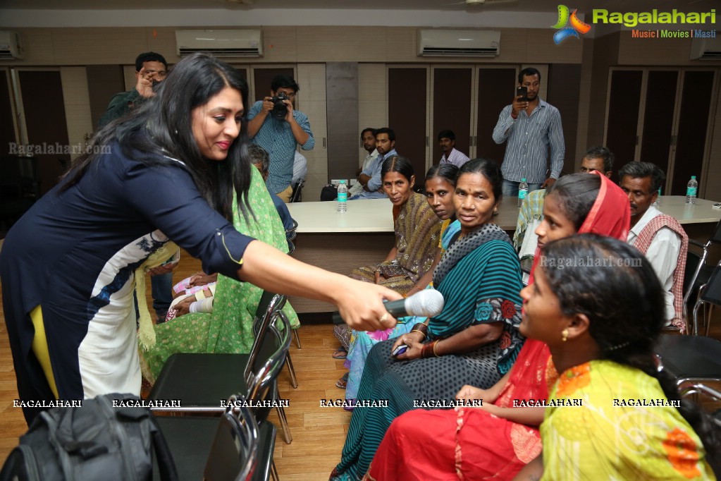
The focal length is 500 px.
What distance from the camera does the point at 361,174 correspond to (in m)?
5.02

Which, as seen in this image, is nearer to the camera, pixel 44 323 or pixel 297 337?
pixel 44 323

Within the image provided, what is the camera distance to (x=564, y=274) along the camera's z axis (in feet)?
2.95

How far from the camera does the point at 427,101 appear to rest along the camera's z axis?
630 cm

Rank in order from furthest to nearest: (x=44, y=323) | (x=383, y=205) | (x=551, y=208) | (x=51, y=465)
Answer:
1. (x=383, y=205)
2. (x=551, y=208)
3. (x=44, y=323)
4. (x=51, y=465)

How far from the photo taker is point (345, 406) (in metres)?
2.12

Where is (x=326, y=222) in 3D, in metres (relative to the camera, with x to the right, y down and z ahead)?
(-0.20, -0.10, 2.91)

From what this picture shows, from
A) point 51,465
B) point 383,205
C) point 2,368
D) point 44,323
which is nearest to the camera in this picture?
point 51,465

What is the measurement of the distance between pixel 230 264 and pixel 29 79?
660 centimetres

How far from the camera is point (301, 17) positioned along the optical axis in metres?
5.87

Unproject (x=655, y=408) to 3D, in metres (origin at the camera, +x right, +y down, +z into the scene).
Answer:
(0.47, 0.27, 0.81)

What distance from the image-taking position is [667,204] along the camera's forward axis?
11.9 ft

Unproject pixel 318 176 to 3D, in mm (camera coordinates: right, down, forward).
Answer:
(-527, -809, 6363)

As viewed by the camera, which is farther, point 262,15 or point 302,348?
point 262,15

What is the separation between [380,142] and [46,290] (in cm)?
385

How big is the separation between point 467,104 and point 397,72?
3.18 feet

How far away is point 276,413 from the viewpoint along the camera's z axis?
221 centimetres

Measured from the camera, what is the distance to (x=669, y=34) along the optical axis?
6.20 meters

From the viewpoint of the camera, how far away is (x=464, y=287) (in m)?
1.57

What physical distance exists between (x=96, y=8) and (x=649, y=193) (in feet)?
19.6

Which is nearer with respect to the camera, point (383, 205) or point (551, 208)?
point (551, 208)

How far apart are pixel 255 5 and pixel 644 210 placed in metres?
4.91

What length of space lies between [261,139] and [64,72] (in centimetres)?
365
